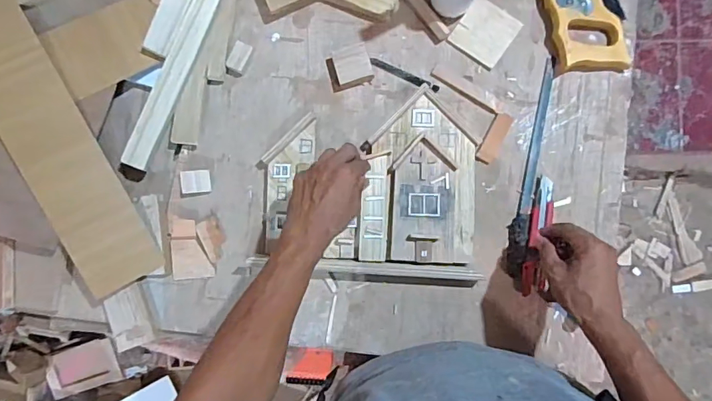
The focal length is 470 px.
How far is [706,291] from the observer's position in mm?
1315

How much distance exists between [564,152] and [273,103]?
16.73 inches

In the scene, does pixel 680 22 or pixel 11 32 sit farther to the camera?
pixel 680 22

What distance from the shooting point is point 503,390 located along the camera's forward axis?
39.1cm

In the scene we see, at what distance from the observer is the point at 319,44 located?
68.8cm

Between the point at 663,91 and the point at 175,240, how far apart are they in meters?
1.277

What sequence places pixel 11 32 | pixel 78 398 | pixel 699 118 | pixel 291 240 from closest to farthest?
pixel 291 240
pixel 11 32
pixel 699 118
pixel 78 398

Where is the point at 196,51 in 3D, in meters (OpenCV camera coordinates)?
(-0.229, -0.213, 0.666)

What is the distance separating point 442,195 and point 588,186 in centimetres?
21.2

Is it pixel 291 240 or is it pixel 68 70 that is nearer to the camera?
pixel 291 240

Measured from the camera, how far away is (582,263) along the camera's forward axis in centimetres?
50.5

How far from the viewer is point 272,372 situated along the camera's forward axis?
1.414ft

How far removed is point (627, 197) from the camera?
131.8 centimetres

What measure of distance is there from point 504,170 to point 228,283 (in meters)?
0.428

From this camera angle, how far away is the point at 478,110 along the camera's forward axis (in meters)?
0.666

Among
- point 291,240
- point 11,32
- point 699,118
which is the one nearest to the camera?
point 291,240

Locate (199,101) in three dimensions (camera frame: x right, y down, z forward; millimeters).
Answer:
(-229, -145, 680)

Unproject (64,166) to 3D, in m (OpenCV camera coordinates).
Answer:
(-0.393, -0.045, 0.627)

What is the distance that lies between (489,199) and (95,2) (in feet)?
2.019

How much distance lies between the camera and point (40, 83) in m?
0.623

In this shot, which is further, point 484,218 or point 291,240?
point 484,218

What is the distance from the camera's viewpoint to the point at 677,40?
1.238 m

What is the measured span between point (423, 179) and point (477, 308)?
0.651 feet
